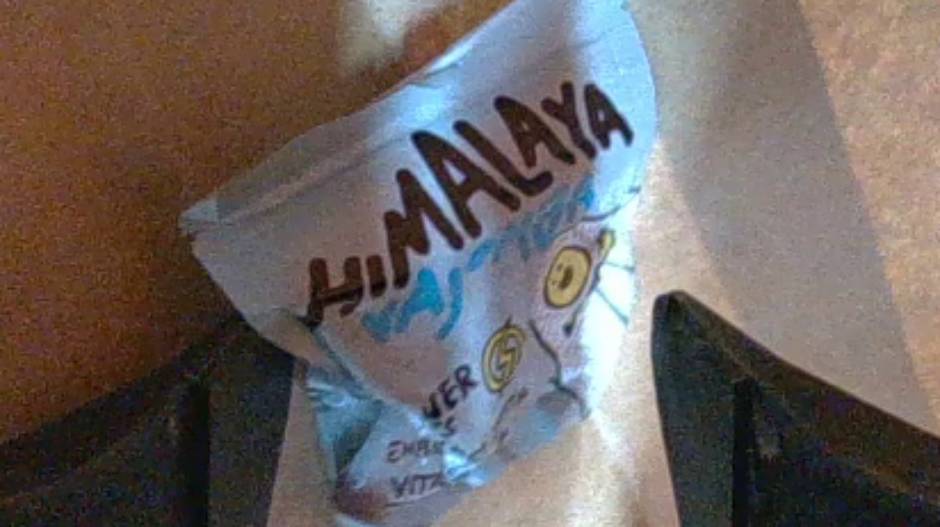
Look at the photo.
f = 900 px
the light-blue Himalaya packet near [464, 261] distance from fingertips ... 14 mm.
